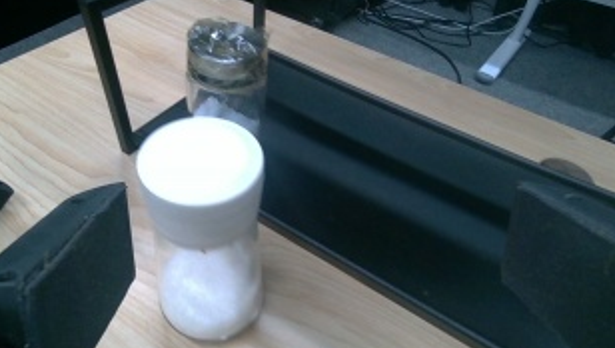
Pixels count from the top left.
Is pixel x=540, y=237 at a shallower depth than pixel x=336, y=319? Yes
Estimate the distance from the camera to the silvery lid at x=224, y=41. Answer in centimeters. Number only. 28.1
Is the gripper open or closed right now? The gripper is open.
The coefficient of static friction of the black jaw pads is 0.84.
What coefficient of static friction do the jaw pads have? 0.84
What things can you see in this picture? Two clear containers, a black tray or stand, gripper jaws, a wooden table, cables
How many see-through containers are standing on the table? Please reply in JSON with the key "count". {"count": 2}
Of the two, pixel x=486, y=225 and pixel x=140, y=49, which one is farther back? pixel x=140, y=49
